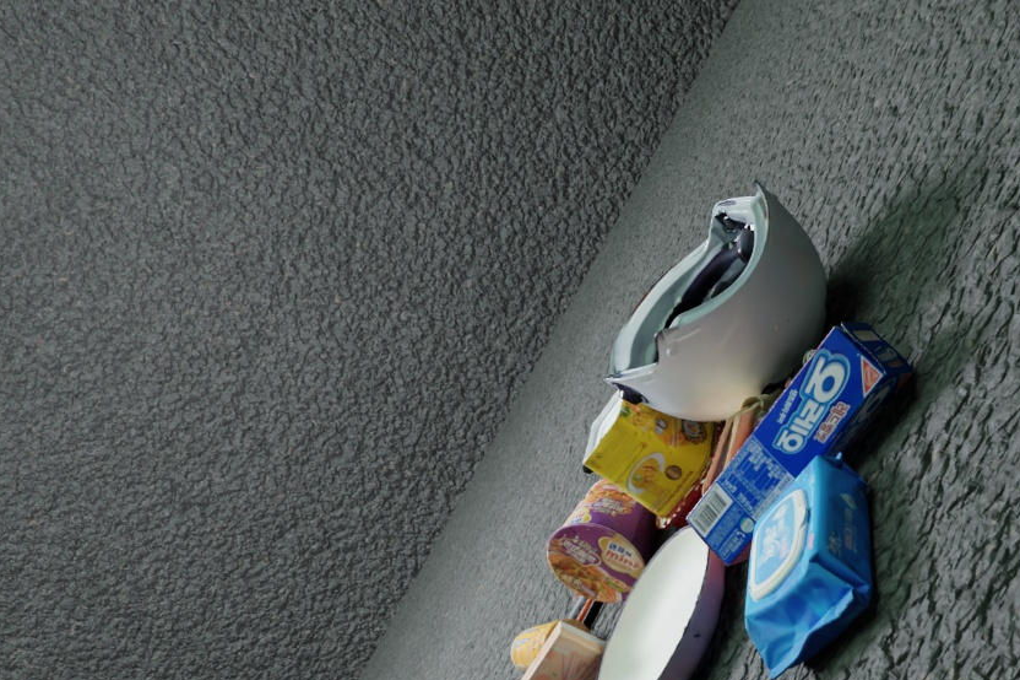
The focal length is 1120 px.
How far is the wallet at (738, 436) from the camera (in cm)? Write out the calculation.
Opposite edges: (779, 391), (701, 495)
Real size ≈ 11.3 cm
Size in the image = √((779 − 701)² + (495 − 391)²) = 130 px
Depth = focal length × real size ÷ size in the image = 1120 × 11.3 ÷ 130 = 97.4 cm
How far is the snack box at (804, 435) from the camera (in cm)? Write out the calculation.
Opposite edges: (882, 339), (703, 540)
Real size ≈ 20.6 cm
Size in the image = √((882 − 703)² + (540 − 339)²) = 269 px
Depth = focal length × real size ÷ size in the image = 1120 × 20.6 ÷ 269 = 85.8 cm
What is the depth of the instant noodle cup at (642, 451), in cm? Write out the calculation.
Opposite edges: (588, 435), (704, 473)
Real size ≈ 12.5 cm
Size in the image = √((704 − 588)² + (473 − 435)²) = 122 px
Depth = focal length × real size ÷ size in the image = 1120 × 12.5 ÷ 122 = 114.8 cm
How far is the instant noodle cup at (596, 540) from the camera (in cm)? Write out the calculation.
Opposite edges: (636, 501), (570, 590)
Real size ≈ 11.8 cm
Size in the image = √((636 − 570)² + (590 − 501)²) = 111 px
Depth = focal length × real size ÷ size in the image = 1120 × 11.8 ÷ 111 = 119.1 cm
